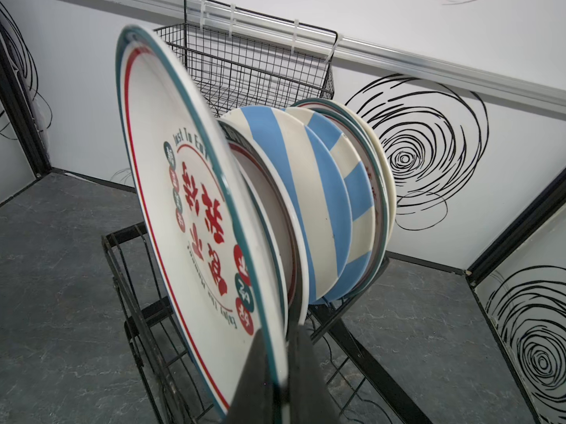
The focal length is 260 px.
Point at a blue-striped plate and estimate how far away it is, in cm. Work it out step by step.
Location: (296, 151)
Endpoints: (264, 106), (341, 273)
Size in pixels = sqrt((341 - 264)^2 + (273 - 106)^2) = 184 px
Physical size ≈ 15.7 cm
Distance = focal length * physical size / size in pixels = 260 * 15.7 / 184 = 22.2 cm
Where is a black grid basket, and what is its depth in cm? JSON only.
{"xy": [244, 71], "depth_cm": 49.1}
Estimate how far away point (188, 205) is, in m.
0.161
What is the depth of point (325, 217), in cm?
22.6
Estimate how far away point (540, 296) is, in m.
0.548
